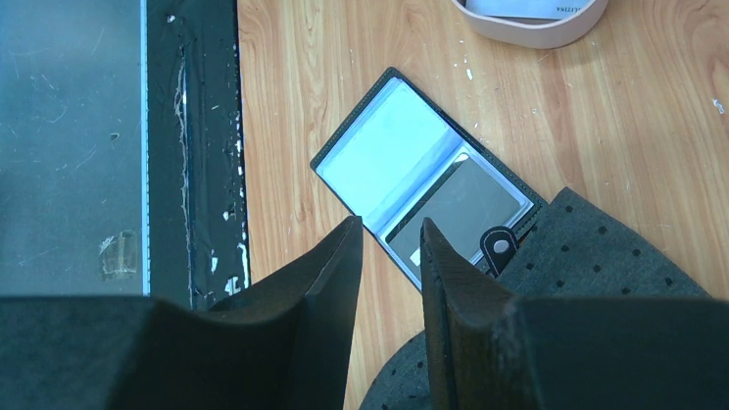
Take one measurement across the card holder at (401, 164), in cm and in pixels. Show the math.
Real size: about 10.1 cm
Edge pixels: (377, 240), (470, 135)
Size in the image = sqrt((470 - 377)^2 + (240 - 135)^2) = 140 px
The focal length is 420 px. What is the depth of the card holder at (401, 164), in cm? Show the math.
Depth = focal length * real size / size in the image = 420 * 10.1 / 140 = 30.3 cm
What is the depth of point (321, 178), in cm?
33.1
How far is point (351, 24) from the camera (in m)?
0.35
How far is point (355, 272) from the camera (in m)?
0.13
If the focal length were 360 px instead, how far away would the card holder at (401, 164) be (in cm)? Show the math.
Depth = focal length * real size / size in the image = 360 * 10.1 / 140 = 26.0 cm
